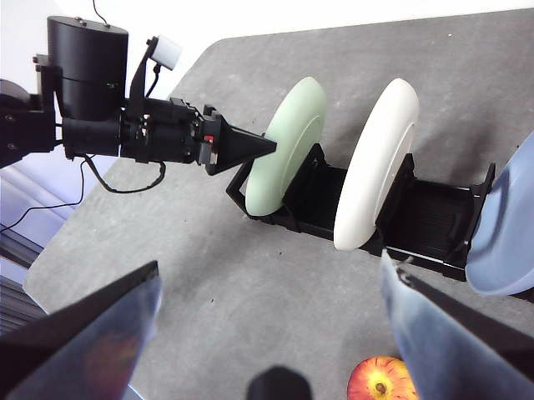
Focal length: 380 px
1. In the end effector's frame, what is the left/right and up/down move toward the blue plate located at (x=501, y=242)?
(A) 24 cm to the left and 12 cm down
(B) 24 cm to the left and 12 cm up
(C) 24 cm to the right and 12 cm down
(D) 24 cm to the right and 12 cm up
C
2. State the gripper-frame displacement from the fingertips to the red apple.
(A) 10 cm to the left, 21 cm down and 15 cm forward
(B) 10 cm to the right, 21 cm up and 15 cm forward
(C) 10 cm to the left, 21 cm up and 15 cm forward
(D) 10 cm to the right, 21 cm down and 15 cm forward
D
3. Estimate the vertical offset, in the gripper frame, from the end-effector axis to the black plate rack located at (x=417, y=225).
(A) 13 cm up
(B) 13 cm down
B
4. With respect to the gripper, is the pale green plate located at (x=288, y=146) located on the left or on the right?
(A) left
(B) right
B
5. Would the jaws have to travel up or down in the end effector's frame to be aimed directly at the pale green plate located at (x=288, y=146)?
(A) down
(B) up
A
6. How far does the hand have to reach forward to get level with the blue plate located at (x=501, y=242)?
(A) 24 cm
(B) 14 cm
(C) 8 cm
A
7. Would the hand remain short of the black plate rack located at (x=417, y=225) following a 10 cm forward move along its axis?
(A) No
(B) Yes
B
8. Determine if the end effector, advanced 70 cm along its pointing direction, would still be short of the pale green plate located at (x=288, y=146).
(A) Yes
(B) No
B
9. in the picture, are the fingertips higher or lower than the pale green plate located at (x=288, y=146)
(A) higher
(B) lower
B
